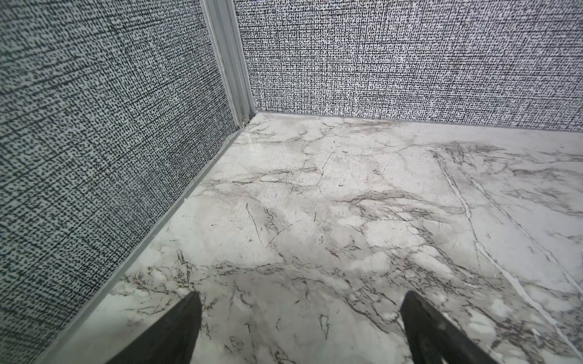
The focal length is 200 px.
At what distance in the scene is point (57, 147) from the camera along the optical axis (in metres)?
0.20

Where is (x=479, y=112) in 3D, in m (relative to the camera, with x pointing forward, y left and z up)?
(0.383, -0.341, 0.129)

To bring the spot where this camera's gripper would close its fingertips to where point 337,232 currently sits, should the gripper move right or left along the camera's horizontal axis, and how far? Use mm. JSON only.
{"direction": "right", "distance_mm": 44}

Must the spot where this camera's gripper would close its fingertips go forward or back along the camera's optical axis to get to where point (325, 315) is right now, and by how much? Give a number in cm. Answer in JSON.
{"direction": "forward", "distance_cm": 7.5}

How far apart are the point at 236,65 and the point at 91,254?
38.1 centimetres

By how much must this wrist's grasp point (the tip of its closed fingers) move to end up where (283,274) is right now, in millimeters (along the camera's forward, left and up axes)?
(101, 14, -30)

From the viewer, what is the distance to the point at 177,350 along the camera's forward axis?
0.265 ft

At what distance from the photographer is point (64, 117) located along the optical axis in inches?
8.20

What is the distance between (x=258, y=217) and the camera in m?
0.24

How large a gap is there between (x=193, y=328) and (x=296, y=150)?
27.4cm

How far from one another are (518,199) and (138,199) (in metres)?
0.49

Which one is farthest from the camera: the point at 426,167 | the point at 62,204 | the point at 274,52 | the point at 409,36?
the point at 274,52

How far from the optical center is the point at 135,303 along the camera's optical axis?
0.19 meters

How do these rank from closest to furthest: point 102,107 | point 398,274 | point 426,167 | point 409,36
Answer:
point 398,274
point 102,107
point 426,167
point 409,36

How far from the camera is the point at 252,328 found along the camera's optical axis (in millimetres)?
167

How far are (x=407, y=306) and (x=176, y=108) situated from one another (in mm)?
381

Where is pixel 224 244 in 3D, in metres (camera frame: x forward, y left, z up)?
(0.222, 0.080, -0.061)

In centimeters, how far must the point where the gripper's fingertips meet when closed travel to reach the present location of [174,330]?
5.1

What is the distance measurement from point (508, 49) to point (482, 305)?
1.265 ft

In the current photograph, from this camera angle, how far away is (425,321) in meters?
0.07

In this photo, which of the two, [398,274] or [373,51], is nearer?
[398,274]

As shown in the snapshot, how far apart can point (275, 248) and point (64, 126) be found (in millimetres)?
247

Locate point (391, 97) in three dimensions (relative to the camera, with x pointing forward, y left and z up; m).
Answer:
(0.406, -0.186, 0.165)

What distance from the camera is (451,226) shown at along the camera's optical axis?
222mm

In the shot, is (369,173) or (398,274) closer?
(398,274)

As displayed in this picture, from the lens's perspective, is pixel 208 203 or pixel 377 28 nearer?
pixel 208 203

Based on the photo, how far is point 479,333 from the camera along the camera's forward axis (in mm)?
156
